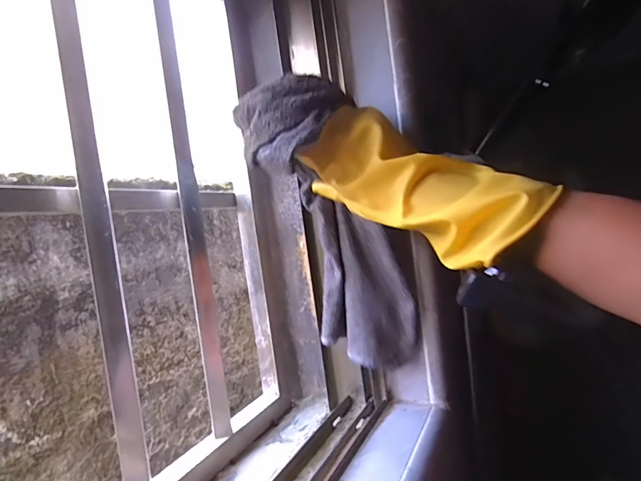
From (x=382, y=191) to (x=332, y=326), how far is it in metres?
0.170

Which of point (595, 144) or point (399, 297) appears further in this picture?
point (595, 144)

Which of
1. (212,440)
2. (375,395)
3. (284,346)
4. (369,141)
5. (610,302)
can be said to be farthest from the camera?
(284,346)

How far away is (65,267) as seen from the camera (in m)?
1.610

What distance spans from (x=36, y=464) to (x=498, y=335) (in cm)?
165.6

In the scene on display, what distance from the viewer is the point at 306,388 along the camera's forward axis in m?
0.525

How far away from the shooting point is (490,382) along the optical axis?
1056mm

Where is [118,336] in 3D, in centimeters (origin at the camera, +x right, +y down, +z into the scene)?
(-15.8, 7.5, 31.6)

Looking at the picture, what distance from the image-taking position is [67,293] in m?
1.609

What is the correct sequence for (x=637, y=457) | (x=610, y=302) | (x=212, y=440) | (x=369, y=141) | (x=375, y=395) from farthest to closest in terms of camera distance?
(x=637, y=457) → (x=375, y=395) → (x=212, y=440) → (x=369, y=141) → (x=610, y=302)

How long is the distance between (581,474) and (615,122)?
0.873m

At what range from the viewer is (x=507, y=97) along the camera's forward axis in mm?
604

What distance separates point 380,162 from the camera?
13.57 inches

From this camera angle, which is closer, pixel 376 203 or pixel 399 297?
pixel 376 203

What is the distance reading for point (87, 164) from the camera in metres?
0.311

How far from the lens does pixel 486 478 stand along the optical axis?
3.456 feet

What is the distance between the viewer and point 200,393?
83.49 inches

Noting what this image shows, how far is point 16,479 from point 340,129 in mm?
1759

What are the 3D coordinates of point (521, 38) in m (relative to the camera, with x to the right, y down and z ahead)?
(0.266, -0.267, 0.533)

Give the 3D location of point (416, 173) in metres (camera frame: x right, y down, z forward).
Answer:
(0.081, -0.056, 0.340)

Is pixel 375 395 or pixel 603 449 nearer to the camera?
pixel 375 395

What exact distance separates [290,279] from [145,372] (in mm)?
1679

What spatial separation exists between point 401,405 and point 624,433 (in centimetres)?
79.2
